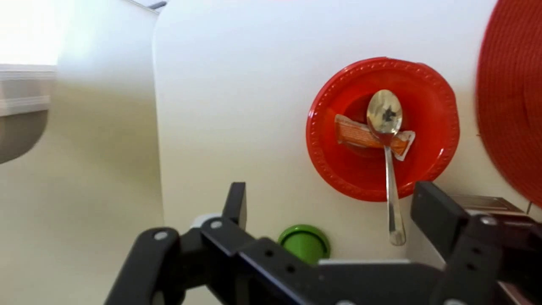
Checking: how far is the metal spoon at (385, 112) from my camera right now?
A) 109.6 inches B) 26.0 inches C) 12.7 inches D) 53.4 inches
C
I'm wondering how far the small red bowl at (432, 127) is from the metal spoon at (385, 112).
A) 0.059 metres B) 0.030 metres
A
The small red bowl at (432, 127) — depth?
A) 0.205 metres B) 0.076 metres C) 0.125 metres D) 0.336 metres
D
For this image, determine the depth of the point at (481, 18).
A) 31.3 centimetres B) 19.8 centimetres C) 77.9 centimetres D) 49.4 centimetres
A
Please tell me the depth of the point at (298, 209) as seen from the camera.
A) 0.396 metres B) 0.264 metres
A
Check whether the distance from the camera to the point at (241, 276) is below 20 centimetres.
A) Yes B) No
A
